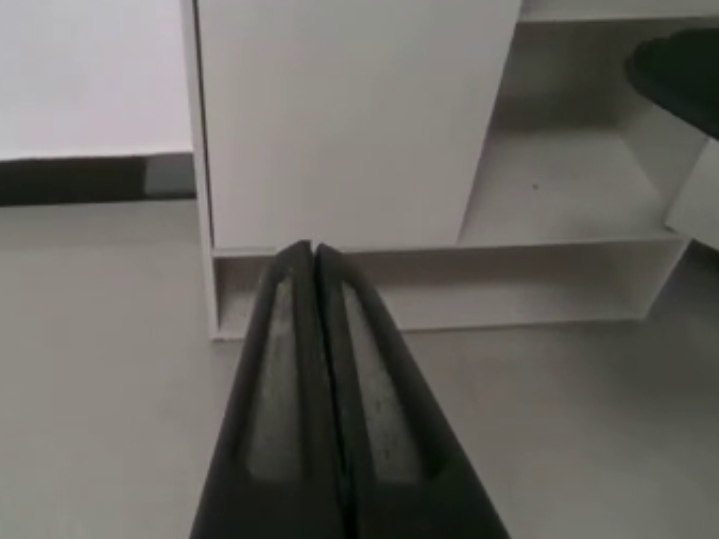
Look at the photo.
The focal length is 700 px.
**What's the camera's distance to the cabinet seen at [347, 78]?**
597 mm.

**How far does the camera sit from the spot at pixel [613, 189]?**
829 mm.

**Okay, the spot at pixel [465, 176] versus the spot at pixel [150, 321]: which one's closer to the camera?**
The spot at pixel [465, 176].

